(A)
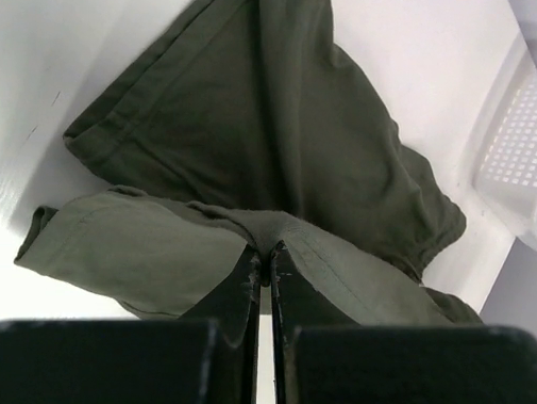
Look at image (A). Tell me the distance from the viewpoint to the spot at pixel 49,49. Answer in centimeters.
24.2cm

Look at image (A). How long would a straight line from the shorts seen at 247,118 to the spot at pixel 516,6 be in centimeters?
45.0cm

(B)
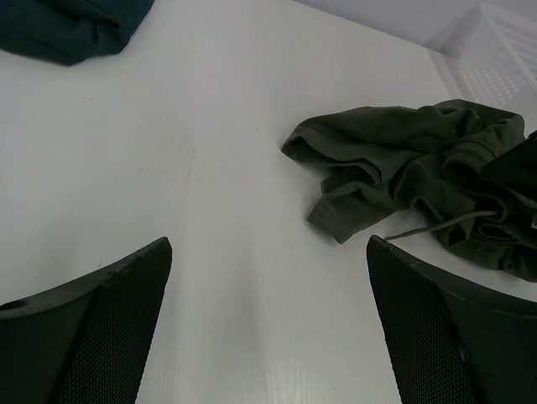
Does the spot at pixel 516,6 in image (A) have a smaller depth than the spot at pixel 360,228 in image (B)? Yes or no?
no

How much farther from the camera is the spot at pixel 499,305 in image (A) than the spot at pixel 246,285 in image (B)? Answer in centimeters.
52.9cm

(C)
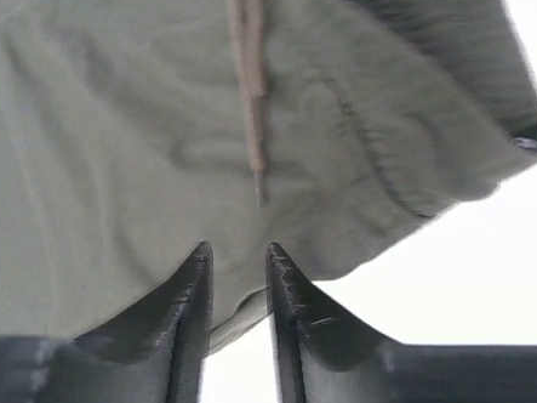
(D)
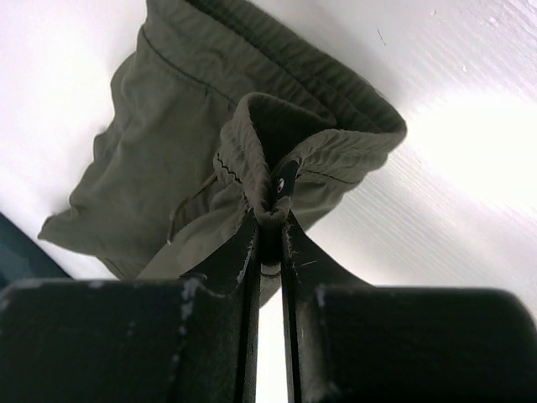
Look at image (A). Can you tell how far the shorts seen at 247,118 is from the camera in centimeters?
32.3cm

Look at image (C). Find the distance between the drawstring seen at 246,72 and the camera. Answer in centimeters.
23.1cm

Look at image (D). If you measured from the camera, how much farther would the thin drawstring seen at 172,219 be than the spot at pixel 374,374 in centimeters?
33.1cm

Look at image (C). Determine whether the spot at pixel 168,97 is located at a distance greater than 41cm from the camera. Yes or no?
no

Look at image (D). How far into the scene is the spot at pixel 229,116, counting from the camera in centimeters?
28.5cm

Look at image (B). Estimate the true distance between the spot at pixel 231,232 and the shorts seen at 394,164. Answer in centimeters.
19.4cm

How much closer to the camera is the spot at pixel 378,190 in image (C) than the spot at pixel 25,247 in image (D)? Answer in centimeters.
39.4cm

